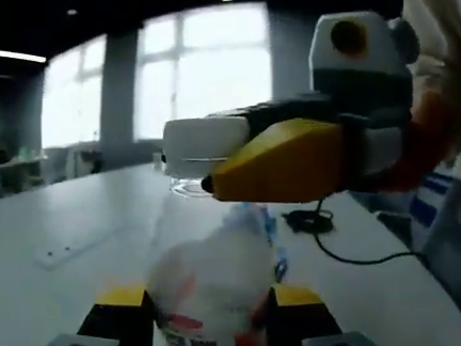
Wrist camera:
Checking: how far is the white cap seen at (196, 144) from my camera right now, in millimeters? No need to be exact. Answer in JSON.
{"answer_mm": 71}

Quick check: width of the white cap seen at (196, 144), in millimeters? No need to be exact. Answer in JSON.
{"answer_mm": 18}

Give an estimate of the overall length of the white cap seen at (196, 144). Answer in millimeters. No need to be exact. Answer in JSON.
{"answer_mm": 27}

